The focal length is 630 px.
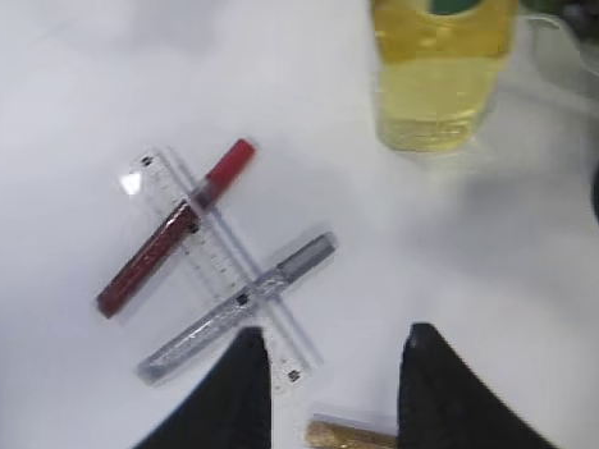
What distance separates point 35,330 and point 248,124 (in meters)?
0.176

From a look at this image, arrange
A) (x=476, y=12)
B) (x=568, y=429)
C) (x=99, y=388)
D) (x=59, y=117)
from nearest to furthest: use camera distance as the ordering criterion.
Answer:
(x=476, y=12) < (x=568, y=429) < (x=99, y=388) < (x=59, y=117)

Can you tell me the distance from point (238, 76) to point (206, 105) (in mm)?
28

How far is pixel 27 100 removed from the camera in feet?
1.371

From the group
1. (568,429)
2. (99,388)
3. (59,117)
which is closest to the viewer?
(568,429)

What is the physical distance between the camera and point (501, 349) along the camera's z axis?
1.139 feet

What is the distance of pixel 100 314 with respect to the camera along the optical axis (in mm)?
380

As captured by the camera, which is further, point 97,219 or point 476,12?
point 97,219

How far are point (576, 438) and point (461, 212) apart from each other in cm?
13.6

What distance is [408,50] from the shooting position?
254mm

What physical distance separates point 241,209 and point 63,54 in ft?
0.532

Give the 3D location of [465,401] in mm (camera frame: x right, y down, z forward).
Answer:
(23, 25, 87)

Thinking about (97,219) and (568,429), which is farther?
(97,219)

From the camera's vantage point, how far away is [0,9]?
0.436 m

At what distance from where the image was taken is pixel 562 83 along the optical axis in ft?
1.229

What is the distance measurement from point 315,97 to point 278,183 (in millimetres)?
60

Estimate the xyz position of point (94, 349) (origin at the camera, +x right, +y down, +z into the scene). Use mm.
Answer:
(-119, 73, 376)

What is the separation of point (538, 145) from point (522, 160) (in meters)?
0.013

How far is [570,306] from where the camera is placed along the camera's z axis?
0.347 meters

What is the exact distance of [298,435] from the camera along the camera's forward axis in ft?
1.152

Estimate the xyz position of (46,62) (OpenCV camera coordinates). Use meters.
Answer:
(-0.165, -0.107, 0.423)

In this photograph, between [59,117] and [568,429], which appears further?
[59,117]

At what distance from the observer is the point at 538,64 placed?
0.379 m
